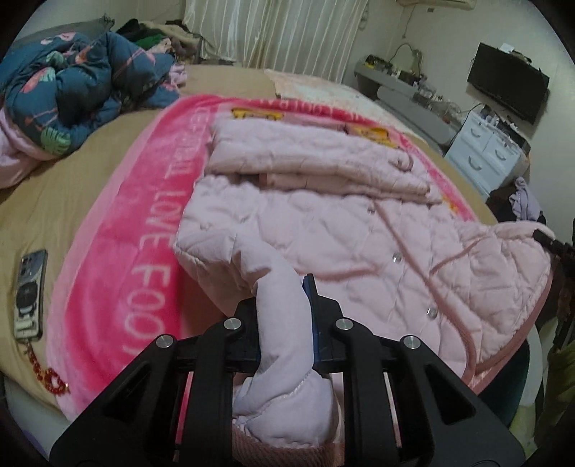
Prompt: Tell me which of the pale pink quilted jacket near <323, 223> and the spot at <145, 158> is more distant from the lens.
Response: spot at <145, 158>

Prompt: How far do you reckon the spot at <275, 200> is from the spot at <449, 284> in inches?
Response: 11

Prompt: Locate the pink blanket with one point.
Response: <118, 259>

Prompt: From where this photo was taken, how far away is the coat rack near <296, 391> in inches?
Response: not in this picture

